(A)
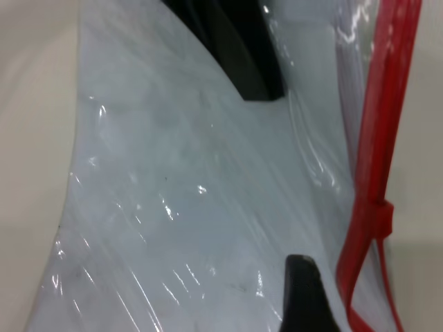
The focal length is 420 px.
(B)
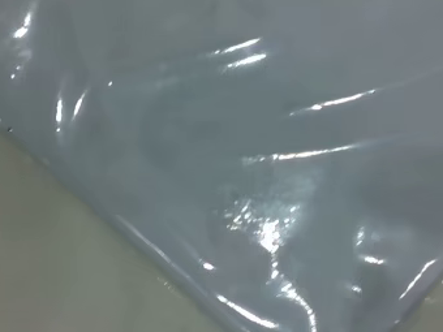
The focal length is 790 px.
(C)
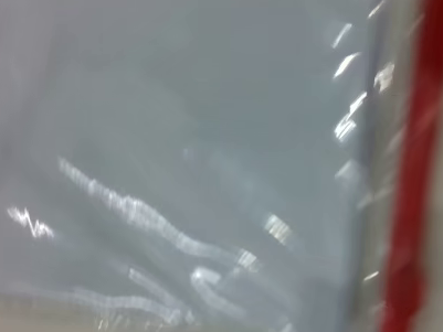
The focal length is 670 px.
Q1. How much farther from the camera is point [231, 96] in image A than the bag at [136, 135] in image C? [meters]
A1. 0.089 m

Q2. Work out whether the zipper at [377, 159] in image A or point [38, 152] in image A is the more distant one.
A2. point [38, 152] in image A

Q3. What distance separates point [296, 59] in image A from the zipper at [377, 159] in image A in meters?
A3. around 0.088 m

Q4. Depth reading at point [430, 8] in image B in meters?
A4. around 0.297 m

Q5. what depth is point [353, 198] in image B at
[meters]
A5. around 0.297 m

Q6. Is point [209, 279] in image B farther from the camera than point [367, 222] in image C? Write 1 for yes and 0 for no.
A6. 1

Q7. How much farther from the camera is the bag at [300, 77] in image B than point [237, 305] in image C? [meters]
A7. 0.096 m

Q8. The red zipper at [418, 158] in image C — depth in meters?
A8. around 0.184 m

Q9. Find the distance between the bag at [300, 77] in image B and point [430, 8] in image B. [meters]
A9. around 0.052 m

